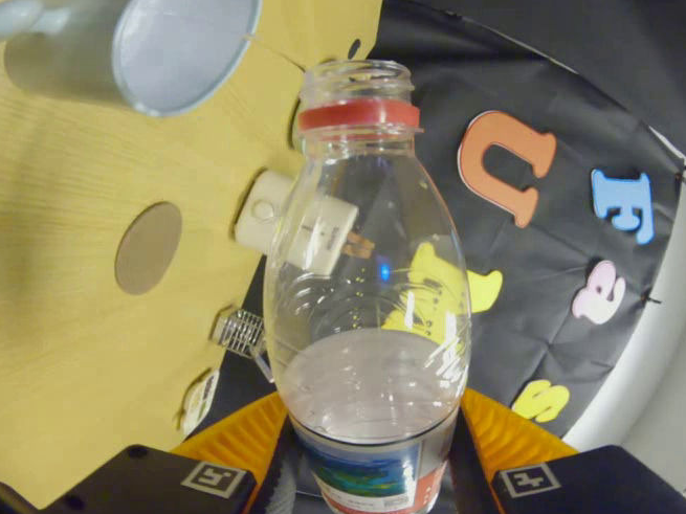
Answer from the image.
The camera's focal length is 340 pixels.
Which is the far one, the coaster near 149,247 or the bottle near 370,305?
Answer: the coaster
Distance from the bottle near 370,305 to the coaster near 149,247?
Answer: 340 millimetres
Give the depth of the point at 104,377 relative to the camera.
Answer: 317 millimetres
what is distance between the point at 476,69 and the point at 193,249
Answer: 918 millimetres
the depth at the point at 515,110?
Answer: 840 millimetres
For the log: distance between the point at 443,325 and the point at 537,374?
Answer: 1187 millimetres
